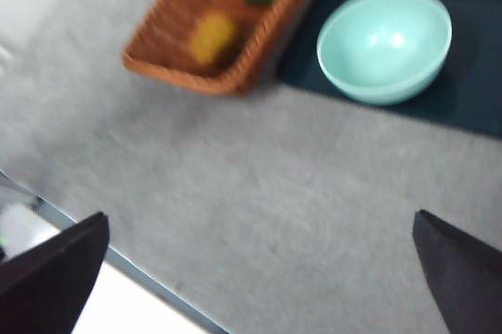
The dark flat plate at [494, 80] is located 34.3 cm from the end effector's fingertips.
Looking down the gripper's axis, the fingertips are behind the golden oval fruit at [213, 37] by 38.1 cm.
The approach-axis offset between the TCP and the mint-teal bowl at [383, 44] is 33.5 cm.
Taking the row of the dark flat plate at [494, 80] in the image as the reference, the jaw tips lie below it.
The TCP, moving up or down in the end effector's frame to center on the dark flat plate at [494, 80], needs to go 2.9 cm down.
